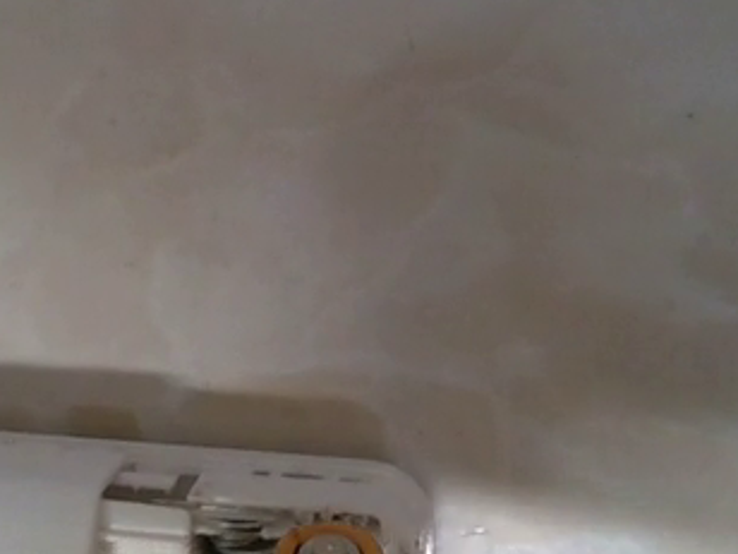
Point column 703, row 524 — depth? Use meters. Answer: 0.112
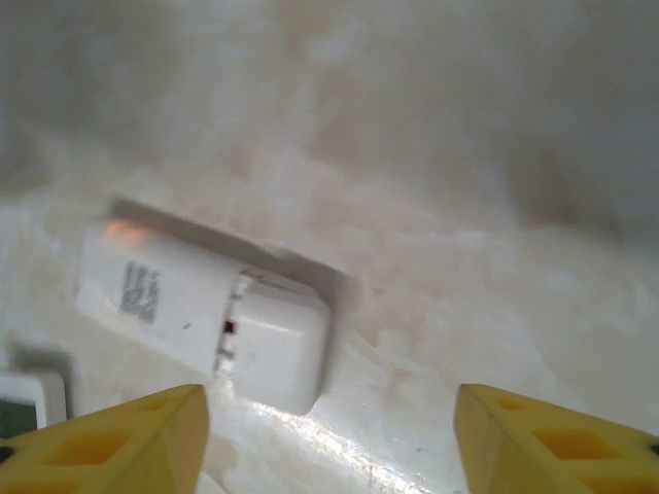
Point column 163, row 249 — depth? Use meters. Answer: 0.184
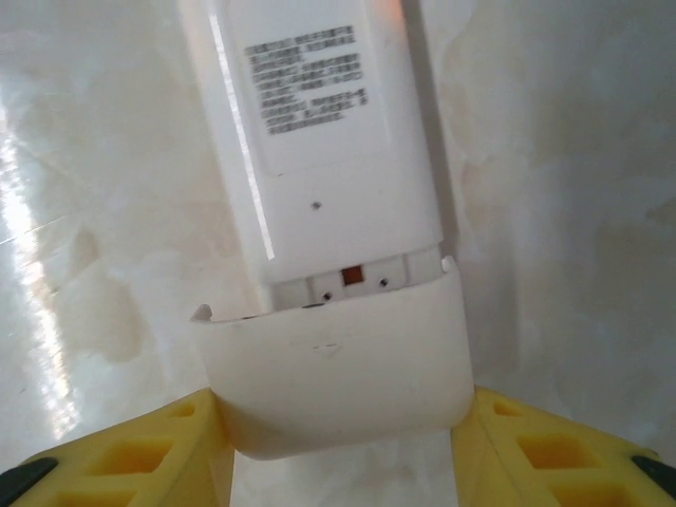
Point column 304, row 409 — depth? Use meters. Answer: 0.083
